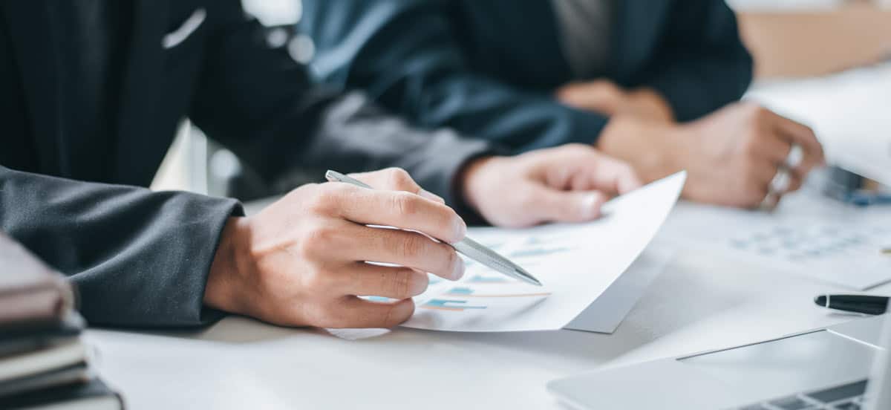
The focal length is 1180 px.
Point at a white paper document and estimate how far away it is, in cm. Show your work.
Location: (552, 266)
Edge pixels: (402, 324), (681, 188)
Span in pixels = √((681 − 402)² + (324 − 188)²) = 310 px
Actual span ≈ 20.3 cm
Distance = focal length × actual span ÷ span in pixels = 1180 × 20.3 ÷ 310 = 77.3 cm
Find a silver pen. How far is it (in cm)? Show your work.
Location: (462, 244)
Edge pixels: (327, 171), (539, 285)
Span in pixels = √((539 − 327)² + (285 − 171)²) = 241 px
Actual span ≈ 14.5 cm
Distance = focal length × actual span ÷ span in pixels = 1180 × 14.5 ÷ 241 = 71.0 cm
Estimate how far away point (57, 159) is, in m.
0.894
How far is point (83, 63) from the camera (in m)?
0.915
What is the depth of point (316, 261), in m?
0.701
